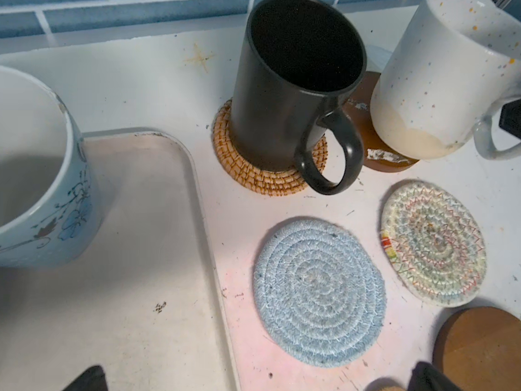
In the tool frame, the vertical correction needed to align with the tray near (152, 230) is 40 mm down.
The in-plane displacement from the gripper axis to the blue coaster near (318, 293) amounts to 51 mm to the right and 84 mm down.
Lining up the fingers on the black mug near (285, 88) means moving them 19 mm to the right and 59 mm up.
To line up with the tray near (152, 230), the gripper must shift left.
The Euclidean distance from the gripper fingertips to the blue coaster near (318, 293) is 159 mm.
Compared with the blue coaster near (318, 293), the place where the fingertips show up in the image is lower.
